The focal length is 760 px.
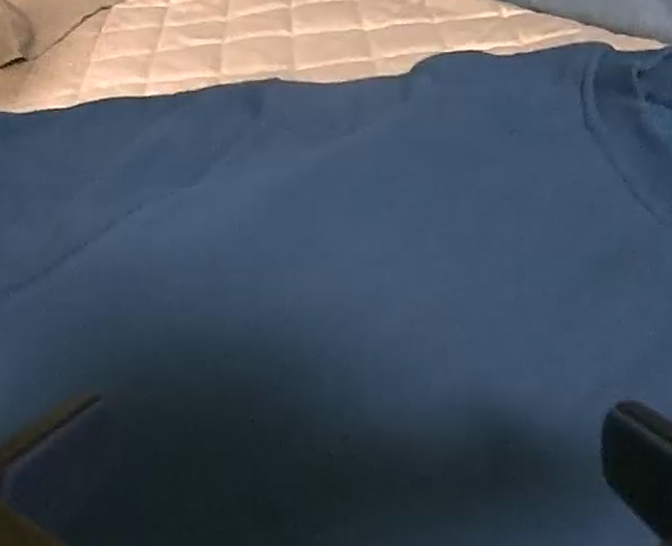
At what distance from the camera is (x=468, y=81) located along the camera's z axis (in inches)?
12.49

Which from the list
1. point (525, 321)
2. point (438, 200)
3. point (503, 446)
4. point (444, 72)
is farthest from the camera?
point (444, 72)

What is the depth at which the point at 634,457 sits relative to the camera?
11.6 cm

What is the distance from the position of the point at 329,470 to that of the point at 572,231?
0.124 meters

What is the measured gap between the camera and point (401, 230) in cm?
26.5

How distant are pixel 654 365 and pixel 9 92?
1.351 ft

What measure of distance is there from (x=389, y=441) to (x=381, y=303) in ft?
0.161

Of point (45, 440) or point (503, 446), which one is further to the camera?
point (503, 446)

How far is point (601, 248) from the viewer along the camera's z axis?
0.261 m

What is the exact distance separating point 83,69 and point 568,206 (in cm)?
33.4

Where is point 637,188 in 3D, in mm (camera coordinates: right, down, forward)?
(114, -31, 277)

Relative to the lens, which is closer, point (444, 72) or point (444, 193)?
point (444, 193)

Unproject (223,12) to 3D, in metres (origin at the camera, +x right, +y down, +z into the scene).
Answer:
(-0.080, -0.180, 0.515)

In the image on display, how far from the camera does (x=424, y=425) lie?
21.8 centimetres

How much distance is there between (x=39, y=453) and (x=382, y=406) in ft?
0.439

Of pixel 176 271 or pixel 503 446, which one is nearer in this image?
pixel 503 446

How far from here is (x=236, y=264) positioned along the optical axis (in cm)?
25.6

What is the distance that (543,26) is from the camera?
0.442 meters

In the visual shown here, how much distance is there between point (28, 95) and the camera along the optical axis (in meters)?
0.453

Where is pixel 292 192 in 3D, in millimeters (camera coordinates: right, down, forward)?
(-16, -29, 277)

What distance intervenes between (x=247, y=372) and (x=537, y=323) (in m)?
0.092

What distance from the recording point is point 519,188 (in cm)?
28.0

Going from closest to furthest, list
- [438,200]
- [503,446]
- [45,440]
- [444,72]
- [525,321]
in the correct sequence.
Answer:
[45,440] → [503,446] → [525,321] → [438,200] → [444,72]
